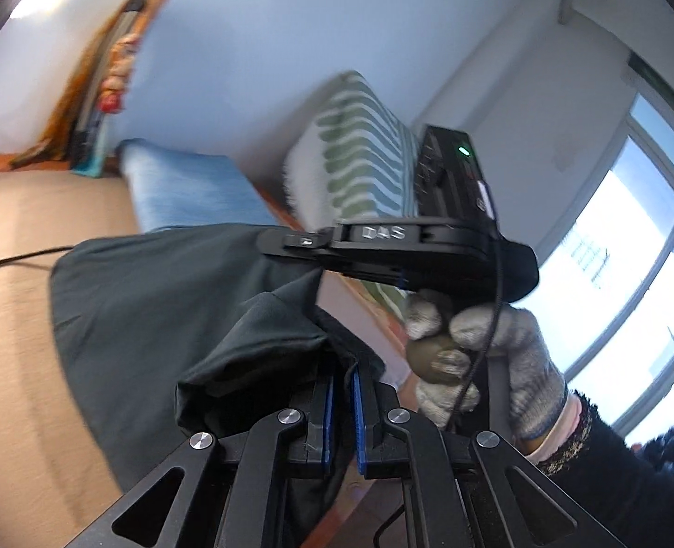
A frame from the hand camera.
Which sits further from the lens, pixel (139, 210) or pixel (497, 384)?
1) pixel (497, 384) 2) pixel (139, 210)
2

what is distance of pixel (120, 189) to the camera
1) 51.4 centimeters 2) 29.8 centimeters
2

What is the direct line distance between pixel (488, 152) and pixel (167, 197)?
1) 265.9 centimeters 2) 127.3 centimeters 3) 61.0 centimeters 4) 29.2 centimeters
2

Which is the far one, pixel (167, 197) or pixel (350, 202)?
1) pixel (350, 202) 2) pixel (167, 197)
1

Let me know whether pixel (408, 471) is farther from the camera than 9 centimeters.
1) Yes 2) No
2

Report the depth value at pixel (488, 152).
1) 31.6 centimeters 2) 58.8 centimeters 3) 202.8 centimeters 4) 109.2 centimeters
4

